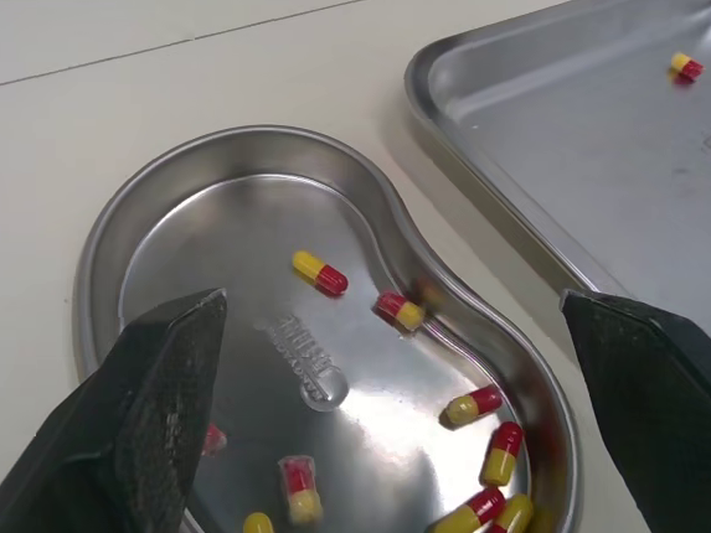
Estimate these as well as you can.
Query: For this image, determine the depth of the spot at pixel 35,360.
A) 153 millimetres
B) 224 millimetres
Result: A
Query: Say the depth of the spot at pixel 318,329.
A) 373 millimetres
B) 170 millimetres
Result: B
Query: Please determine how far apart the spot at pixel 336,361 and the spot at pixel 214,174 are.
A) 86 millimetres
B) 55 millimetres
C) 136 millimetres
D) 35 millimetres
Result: A
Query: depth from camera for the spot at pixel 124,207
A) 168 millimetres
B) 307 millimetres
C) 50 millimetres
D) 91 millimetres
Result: A
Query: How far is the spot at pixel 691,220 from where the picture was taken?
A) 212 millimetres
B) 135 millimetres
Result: A
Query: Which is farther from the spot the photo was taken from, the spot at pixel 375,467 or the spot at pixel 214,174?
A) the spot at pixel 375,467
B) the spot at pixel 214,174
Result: B
